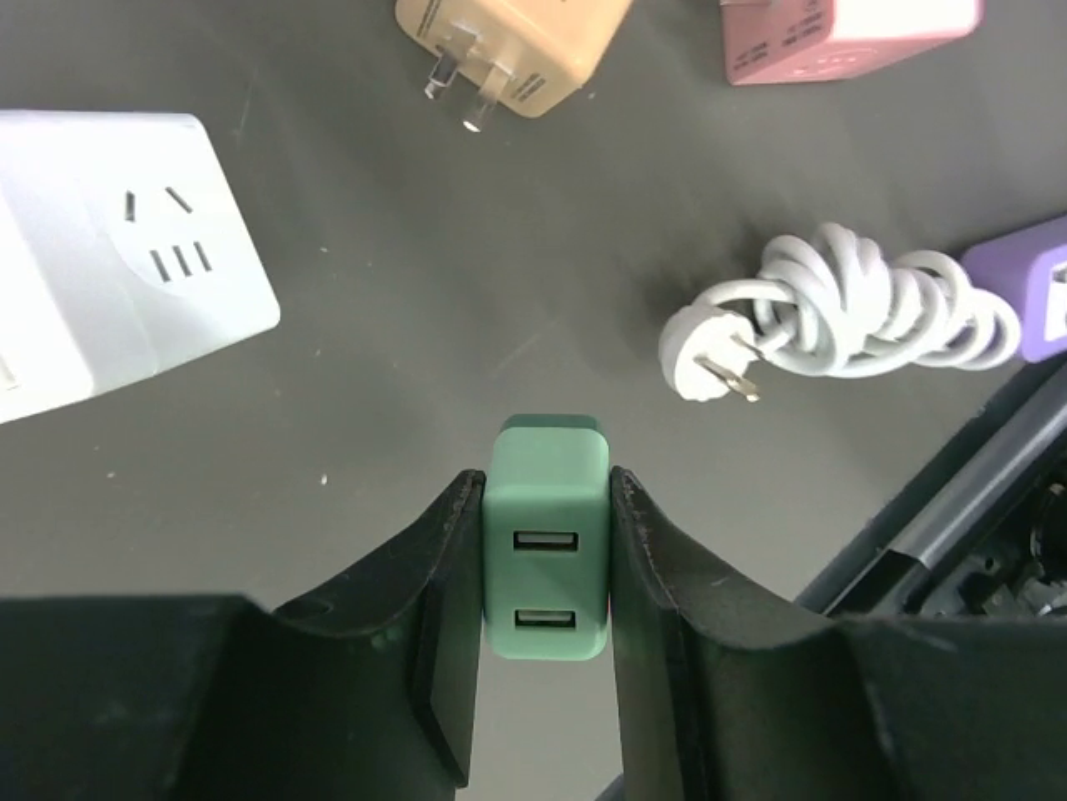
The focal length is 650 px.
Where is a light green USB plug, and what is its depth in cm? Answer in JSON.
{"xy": [546, 509], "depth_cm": 12.5}
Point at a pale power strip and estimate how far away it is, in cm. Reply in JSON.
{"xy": [130, 267], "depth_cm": 14.7}
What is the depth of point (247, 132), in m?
0.206
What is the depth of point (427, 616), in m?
0.069
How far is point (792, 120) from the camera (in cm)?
26.8
